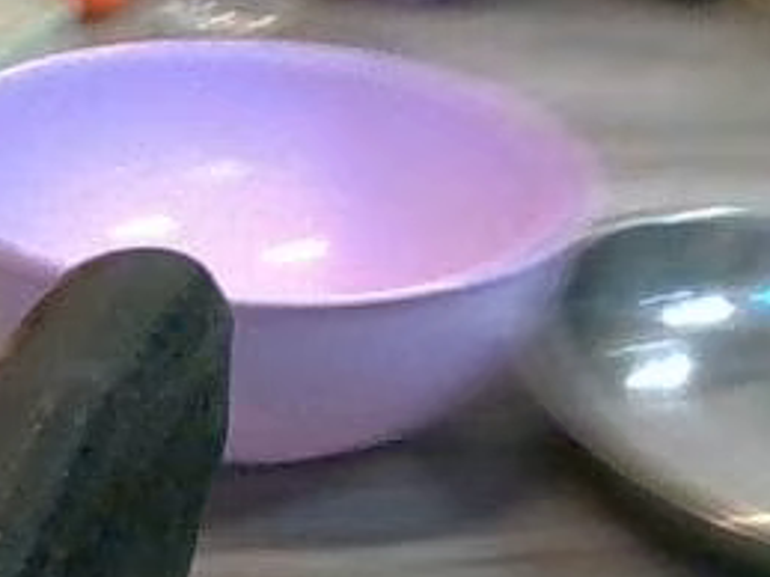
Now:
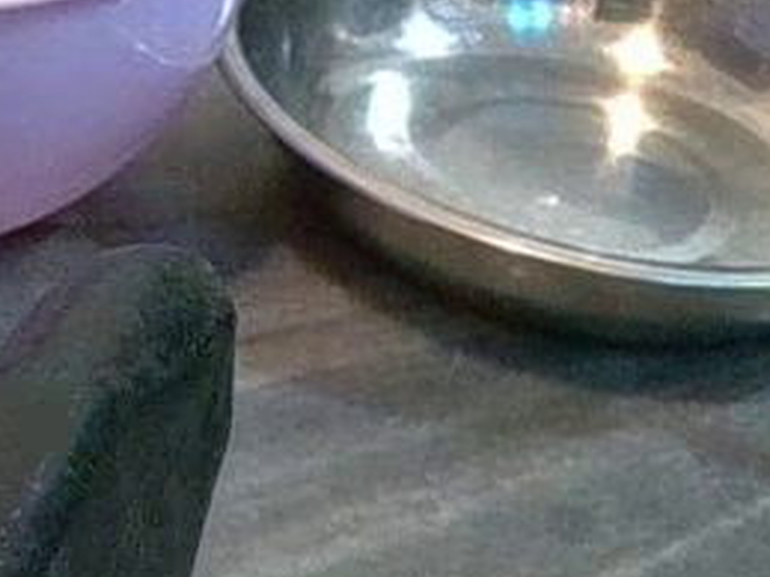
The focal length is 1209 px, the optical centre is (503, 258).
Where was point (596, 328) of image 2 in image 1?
out of view
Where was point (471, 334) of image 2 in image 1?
out of view
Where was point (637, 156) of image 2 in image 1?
out of view
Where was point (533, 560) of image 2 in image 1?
out of view
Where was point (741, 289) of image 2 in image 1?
out of view
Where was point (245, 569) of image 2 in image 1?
out of view
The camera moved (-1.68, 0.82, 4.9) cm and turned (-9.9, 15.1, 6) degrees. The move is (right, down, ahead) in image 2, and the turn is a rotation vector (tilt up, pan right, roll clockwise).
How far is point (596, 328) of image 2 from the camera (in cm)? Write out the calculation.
Match in image 1: out of view, so can't triangulate
Depth by eye ≈ 20.7 cm
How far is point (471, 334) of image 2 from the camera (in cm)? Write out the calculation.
Match in image 1: out of view, so can't triangulate
Depth by eye ≈ 21.0 cm
